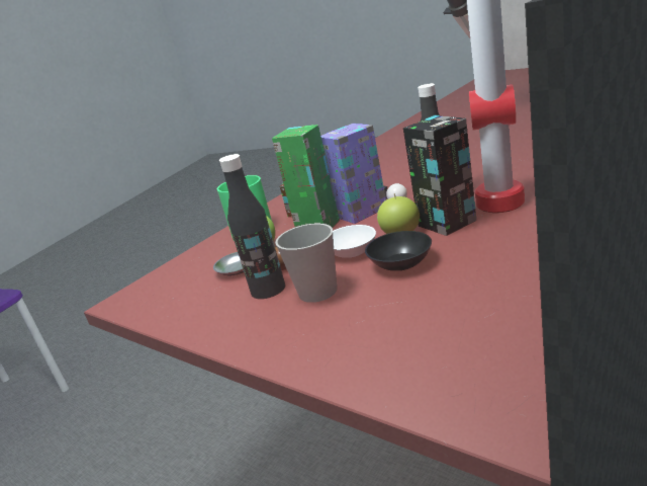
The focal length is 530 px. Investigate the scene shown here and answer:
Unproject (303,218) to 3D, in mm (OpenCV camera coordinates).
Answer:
(-39, -49, 1049)

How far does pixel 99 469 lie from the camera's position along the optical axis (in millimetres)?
1708

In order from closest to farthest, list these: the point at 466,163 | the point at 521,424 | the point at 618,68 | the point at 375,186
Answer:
1. the point at 618,68
2. the point at 521,424
3. the point at 466,163
4. the point at 375,186

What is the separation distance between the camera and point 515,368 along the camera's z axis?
0.598m

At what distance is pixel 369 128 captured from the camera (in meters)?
1.032

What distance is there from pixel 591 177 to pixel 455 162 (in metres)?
0.535

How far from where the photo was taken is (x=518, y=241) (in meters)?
0.858

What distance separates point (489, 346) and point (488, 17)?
0.516 metres

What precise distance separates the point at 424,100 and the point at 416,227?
236 millimetres

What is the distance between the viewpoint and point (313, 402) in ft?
2.078

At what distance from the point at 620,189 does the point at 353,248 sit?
0.495 metres

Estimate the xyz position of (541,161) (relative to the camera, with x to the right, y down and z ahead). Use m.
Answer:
(0.134, -0.050, 0.329)

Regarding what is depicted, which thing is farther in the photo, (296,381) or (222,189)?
(222,189)

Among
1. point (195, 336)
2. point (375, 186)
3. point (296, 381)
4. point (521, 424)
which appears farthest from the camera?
point (375, 186)

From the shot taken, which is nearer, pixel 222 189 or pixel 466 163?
pixel 466 163

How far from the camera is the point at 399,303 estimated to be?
76.9 centimetres

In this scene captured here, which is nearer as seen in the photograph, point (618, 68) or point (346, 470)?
point (618, 68)

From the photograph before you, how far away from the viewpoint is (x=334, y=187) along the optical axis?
3.520ft

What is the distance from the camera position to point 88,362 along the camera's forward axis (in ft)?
7.587

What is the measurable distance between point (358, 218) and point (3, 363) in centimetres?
217.5

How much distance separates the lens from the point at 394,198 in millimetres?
949

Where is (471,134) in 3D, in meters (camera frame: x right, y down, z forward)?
(0.404, -0.297, 1.454)

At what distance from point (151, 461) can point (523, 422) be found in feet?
4.840
